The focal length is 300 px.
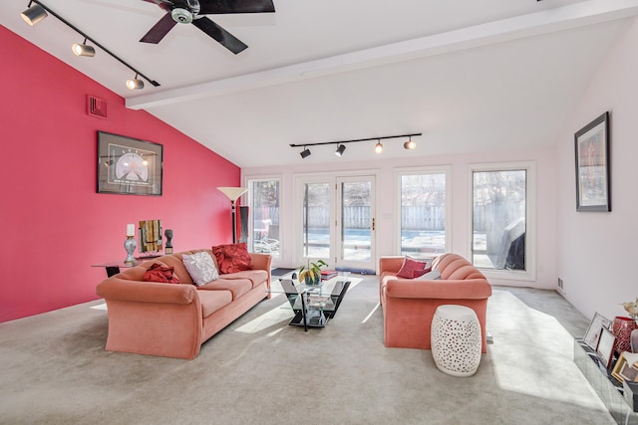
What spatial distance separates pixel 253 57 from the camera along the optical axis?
324cm

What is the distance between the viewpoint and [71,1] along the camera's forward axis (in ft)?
9.27

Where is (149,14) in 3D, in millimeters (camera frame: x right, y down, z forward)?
(-1591, -1856, 2850)

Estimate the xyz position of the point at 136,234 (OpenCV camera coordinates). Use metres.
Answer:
(-2.73, 0.33, 4.55)

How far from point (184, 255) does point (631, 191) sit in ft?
14.4

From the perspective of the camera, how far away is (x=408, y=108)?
4035mm

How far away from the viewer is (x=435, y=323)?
242cm

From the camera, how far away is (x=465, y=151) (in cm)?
511

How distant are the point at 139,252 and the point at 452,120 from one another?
493cm

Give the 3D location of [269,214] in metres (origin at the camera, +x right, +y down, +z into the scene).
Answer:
(-1.08, 0.04, 6.68)

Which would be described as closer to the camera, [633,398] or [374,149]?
[633,398]

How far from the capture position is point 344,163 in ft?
19.5

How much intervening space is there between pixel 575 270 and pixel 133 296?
196 inches

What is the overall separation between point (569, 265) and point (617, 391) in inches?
113

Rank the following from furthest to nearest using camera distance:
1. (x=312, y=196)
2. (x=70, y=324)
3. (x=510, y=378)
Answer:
(x=312, y=196) → (x=70, y=324) → (x=510, y=378)

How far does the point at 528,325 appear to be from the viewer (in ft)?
10.6

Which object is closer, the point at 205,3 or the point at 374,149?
the point at 205,3

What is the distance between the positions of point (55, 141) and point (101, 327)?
231cm

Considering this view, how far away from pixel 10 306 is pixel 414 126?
5.40 meters

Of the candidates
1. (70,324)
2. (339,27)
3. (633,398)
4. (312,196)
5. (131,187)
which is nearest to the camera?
(633,398)

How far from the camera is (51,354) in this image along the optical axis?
260 centimetres

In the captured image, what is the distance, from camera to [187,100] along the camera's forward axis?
4.22m
